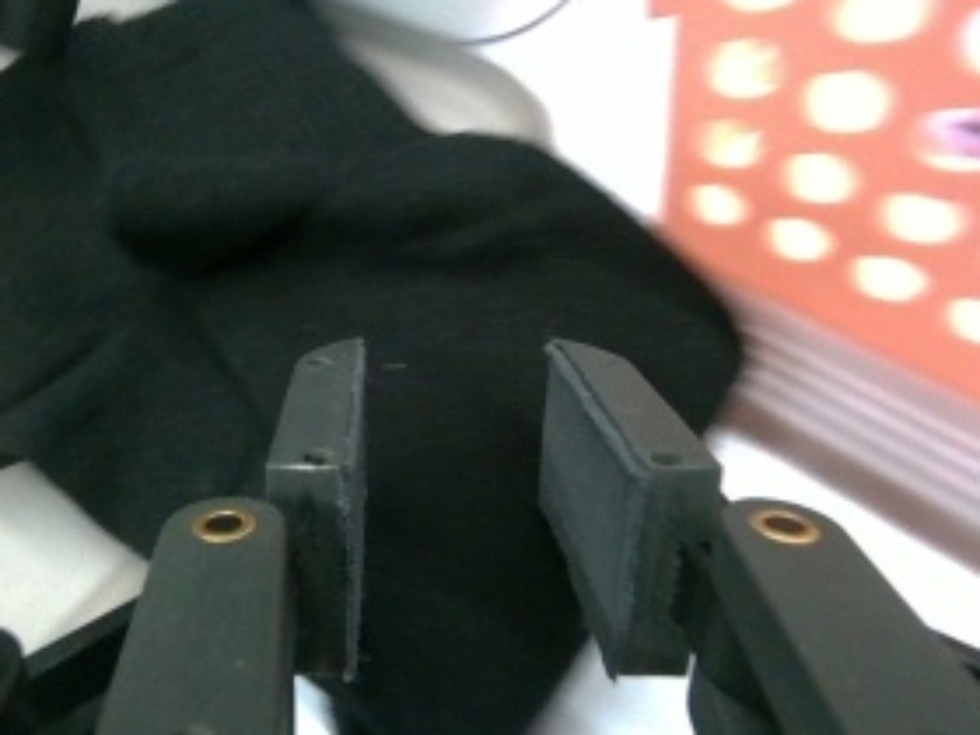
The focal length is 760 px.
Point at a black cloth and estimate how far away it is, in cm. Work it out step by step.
Location: (208, 215)
Opposite edges: (130, 542), (440, 137)
Size in pixels = √((440 - 130)² + (542 - 137)²) = 510 px
Actual size ≈ 10.4 cm
Depth = focal length × actual size / size in pixels = 760 × 10.4 / 510 = 15.5 cm
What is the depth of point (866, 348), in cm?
13.9
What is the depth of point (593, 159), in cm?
17.7
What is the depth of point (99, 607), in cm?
13.9
